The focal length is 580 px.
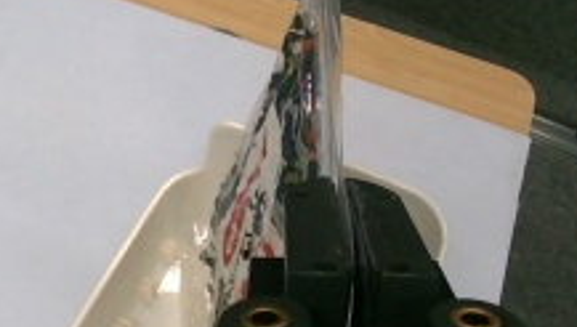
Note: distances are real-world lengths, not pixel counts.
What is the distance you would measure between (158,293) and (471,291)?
18.7 centimetres

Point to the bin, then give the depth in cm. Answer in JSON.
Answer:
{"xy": [134, 315], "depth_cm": 30.4}

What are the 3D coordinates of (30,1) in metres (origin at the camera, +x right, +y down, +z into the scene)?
(-0.195, -0.122, 0.445)

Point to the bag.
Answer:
(288, 115)

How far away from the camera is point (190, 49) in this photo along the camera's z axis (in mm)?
433

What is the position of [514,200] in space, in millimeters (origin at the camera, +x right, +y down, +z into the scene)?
(152, 25, 388)

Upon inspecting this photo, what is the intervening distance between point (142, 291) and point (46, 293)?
0.194 ft

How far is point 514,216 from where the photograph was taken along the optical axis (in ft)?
1.25

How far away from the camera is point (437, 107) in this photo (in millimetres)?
426

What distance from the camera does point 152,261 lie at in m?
0.31

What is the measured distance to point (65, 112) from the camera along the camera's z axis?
0.39 meters

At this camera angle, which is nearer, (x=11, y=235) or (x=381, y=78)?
(x=11, y=235)

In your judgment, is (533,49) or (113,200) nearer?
(113,200)

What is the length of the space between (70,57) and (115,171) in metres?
0.10

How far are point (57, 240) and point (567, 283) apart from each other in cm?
101.2

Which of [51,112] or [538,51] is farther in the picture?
[538,51]

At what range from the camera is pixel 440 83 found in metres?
0.46

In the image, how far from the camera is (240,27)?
475mm

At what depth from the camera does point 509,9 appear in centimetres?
152.2
